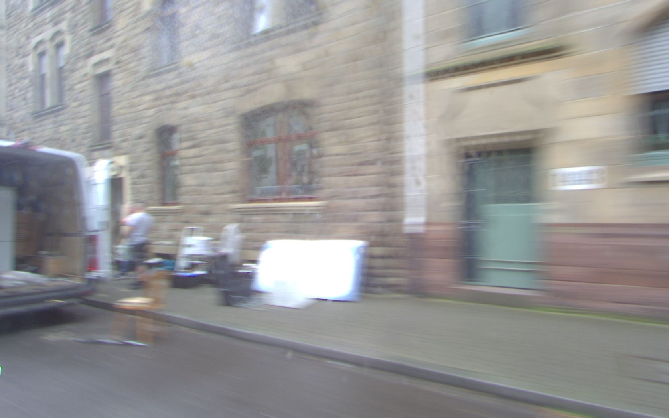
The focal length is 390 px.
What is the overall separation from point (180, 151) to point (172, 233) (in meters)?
1.98

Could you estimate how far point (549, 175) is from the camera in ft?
18.3

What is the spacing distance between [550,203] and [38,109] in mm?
17242

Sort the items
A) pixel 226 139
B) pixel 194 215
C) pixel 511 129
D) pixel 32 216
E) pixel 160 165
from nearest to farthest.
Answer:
pixel 511 129 → pixel 32 216 → pixel 226 139 → pixel 194 215 → pixel 160 165

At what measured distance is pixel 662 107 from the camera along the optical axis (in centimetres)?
888

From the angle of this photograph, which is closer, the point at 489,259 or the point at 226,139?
the point at 489,259

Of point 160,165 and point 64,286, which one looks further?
point 160,165

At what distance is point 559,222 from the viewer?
5400 mm

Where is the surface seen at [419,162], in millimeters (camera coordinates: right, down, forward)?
(1427, -750, 6514)

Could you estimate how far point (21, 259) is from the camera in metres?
7.23

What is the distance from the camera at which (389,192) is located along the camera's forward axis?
6.79m

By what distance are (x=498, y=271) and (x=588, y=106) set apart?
8.50 feet

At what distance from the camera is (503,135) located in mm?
5861

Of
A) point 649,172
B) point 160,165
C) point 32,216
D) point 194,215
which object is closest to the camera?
point 649,172

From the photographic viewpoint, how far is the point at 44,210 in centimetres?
739

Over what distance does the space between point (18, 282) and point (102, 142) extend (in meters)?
7.67

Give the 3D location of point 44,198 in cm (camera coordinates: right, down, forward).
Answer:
(-529, -19, 736)

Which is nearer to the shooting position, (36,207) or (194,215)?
(36,207)

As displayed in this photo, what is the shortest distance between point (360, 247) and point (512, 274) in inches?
97.0

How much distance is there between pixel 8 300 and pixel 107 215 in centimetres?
165

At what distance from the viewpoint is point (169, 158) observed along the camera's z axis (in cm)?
1089

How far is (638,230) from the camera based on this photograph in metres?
4.90

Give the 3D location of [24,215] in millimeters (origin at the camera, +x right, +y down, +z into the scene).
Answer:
(-5445, 110, 7081)
